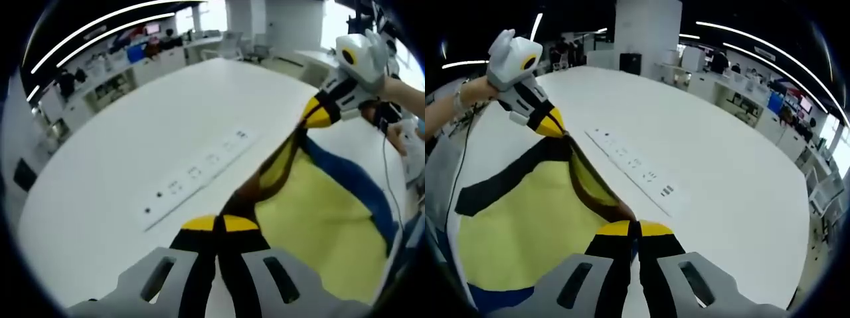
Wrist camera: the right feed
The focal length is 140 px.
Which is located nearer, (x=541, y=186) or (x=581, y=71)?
(x=541, y=186)

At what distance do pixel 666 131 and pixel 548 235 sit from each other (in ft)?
1.167

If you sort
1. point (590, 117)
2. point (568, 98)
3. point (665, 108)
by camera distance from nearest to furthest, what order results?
point (590, 117) < point (665, 108) < point (568, 98)

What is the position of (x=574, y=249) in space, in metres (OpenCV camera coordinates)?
(-0.081, 0.122, 0.149)

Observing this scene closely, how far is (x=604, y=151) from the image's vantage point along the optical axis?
0.976ft

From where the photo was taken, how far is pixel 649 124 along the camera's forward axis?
0.391m

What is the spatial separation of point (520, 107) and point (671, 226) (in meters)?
0.284

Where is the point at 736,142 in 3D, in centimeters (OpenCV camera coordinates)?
(32.6, -5.4, 36.7)

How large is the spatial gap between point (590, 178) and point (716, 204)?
215mm

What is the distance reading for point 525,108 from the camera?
0.499 feet

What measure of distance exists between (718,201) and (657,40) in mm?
2982

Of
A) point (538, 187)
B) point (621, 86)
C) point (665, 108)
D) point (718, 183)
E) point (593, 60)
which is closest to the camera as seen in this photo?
point (538, 187)

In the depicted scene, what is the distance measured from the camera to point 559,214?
0.187m

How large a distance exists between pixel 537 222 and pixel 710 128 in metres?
0.513

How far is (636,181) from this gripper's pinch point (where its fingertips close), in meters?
0.120

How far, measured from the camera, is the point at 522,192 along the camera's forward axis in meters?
0.192

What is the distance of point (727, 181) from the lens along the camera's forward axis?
9.95 inches

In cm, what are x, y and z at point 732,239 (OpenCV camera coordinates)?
(16.1, 13.3, 16.4)

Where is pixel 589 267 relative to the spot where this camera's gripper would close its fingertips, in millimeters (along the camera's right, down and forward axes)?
(-34, -1, -76)

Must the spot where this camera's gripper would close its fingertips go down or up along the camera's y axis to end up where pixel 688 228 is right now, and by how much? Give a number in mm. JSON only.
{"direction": "down", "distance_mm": 50}

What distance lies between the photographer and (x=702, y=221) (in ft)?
0.632

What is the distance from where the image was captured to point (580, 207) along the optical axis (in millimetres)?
201

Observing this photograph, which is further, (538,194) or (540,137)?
(540,137)

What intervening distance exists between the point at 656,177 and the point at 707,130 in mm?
266

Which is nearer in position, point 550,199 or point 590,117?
point 550,199

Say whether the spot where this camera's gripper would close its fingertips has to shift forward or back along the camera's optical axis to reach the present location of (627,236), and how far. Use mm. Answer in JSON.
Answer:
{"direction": "back", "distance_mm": 46}

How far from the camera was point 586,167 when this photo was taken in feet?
0.584
